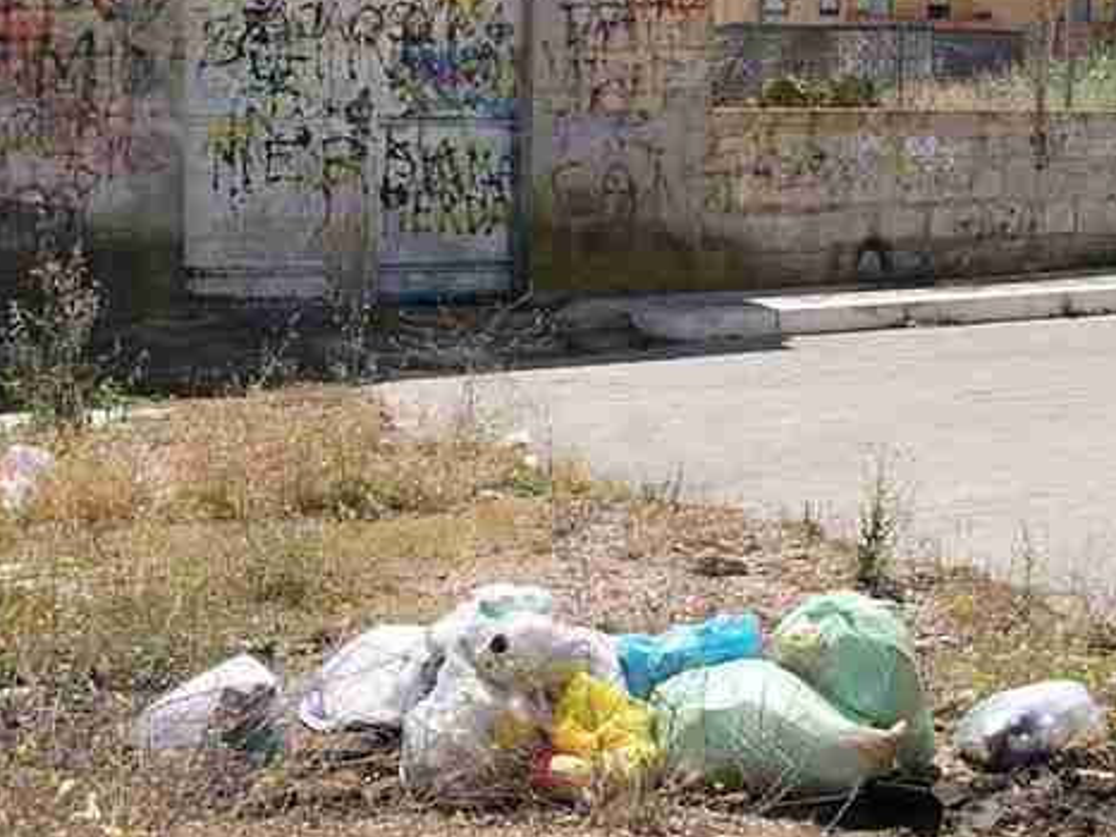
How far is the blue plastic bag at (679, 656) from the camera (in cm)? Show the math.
Edge pixels: (619, 667), (764, 638)
Actual size ≈ 35.9 cm
Apparent size = √((764 - 619)² + (667 - 638)²) = 148 px
Focal length ≈ 2180 px
Depth = focal length × actual size / apparent size = 2180 × 35.9 / 148 = 528.8 cm
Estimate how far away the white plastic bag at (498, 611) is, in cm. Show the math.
Edge pixels: (431, 640), (552, 592)
Actual size ≈ 30.9 cm
Apparent size = √((552 - 431)² + (640 - 592)²) = 130 px
Depth = focal length × actual size / apparent size = 2180 × 30.9 / 130 = 518.2 cm
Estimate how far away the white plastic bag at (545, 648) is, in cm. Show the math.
Edge pixels: (452, 658), (610, 646)
Actual size ≈ 35.5 cm
Apparent size = √((610 - 452)² + (658 - 646)²) = 158 px
Depth = focal length × actual size / apparent size = 2180 × 35.5 / 158 = 489.8 cm
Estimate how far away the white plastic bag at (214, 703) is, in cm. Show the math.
Edge pixels: (135, 718), (277, 718)
Actual size ≈ 32.0 cm
Apparent size = 277 - 135 = 142 px
Depth = focal length × actual size / apparent size = 2180 × 32.0 / 142 = 491.3 cm
